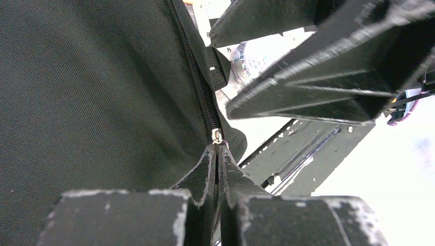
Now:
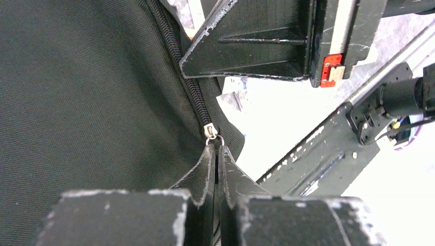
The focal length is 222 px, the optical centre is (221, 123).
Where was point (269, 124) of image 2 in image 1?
hidden
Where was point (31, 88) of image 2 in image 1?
[11, 48]
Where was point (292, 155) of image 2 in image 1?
[288, 128]
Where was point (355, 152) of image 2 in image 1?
[350, 127]
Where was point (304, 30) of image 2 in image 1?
moved
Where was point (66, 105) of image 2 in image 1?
[52, 68]
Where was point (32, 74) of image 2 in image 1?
[11, 32]
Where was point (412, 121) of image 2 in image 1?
[408, 96]
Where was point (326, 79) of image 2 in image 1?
moved
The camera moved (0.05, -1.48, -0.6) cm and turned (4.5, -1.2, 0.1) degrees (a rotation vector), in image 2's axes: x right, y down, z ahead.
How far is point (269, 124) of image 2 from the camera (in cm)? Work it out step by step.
Same point in image 1: hidden, so can't triangulate
Estimated depth ≈ 32.5 cm
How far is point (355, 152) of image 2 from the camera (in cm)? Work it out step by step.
Same point in image 1: (350, 127)
Lens distortion: small
Corrected for the turn = (350, 127) rotated by (-4.5, 1.2, -0.1) degrees = (357, 144)
Disparity in y = 144 − 152 = -8 px, too small to triangulate
Estimated depth ≈ 37.8 cm
